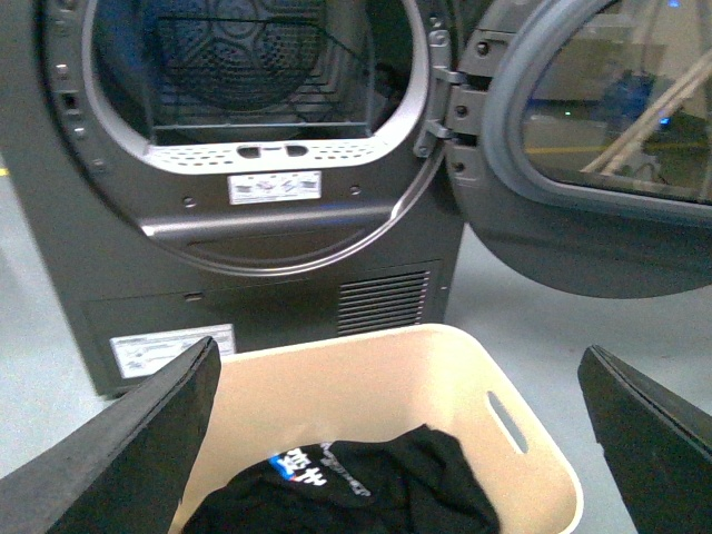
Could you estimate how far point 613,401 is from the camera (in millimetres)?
87

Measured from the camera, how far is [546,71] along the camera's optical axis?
0.475 meters

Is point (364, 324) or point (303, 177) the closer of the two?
point (303, 177)

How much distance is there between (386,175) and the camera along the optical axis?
609 millimetres

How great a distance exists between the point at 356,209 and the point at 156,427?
0.561 metres

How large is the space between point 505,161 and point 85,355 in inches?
23.47

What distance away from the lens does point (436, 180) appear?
62.1 centimetres

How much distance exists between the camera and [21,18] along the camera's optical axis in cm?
39.7

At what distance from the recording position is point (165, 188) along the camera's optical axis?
0.528 m

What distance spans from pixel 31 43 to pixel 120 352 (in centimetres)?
38.0

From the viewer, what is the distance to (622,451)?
0.281 feet

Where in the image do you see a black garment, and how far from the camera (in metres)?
(367, 490), 0.457 metres

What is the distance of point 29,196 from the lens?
47.8cm

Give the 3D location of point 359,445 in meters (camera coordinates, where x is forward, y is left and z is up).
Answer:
(0.499, -0.005, -0.193)

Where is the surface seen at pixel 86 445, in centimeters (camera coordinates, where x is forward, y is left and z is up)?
(6.6, 4.0, -2.6)

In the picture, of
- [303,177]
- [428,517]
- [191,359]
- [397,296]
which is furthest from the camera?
[397,296]

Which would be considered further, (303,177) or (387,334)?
(303,177)

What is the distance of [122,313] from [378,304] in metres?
0.370
